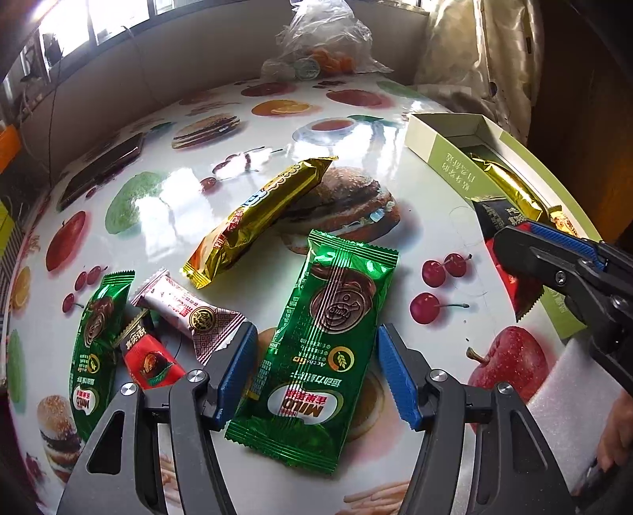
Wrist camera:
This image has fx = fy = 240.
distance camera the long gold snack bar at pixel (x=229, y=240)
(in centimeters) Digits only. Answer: 13.2
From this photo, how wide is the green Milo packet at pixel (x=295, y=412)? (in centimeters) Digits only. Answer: 4.6
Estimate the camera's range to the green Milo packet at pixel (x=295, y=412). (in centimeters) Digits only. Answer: 9.4
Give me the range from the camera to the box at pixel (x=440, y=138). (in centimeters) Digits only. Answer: 17.2
